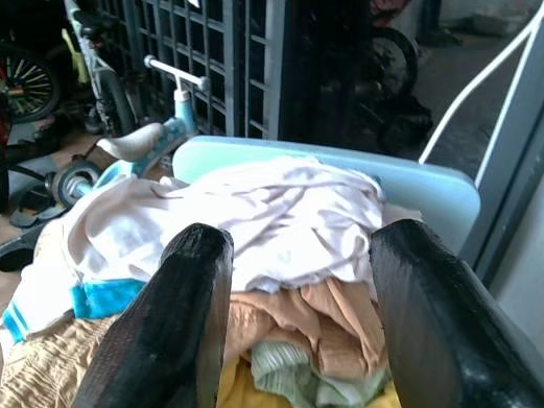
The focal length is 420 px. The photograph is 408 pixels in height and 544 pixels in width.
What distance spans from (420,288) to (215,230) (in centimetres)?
4.3

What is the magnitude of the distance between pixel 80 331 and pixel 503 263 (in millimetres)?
856

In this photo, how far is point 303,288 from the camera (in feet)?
1.02

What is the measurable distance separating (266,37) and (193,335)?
123.0 cm

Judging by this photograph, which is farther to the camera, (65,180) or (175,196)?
(65,180)

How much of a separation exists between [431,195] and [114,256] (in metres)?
0.36

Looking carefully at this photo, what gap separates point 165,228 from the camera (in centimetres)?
34.3

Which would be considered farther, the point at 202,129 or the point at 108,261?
the point at 202,129

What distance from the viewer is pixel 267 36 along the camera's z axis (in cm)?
118.9

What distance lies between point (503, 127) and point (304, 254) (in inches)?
24.60

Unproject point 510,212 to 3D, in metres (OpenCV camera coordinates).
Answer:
(0.452, 0.016, 0.816)

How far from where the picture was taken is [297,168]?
375 millimetres

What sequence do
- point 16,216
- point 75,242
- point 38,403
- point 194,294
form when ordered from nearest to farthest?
point 194,294 → point 38,403 → point 75,242 → point 16,216

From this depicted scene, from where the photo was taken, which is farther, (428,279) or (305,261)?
(305,261)

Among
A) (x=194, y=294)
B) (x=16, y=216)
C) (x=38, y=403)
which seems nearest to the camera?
(x=194, y=294)

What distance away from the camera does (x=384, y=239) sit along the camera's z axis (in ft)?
0.31

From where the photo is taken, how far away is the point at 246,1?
3.996 feet

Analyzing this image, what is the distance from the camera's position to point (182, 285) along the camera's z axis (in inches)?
2.77

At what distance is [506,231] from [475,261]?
10.0 cm

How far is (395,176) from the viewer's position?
0.51 m

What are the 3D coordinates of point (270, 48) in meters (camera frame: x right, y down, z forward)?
(-0.002, -0.430, 1.195)

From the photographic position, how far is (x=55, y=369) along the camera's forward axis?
28.0 centimetres

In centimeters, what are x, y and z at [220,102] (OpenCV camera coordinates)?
(-17.4, -34.9, 148.6)
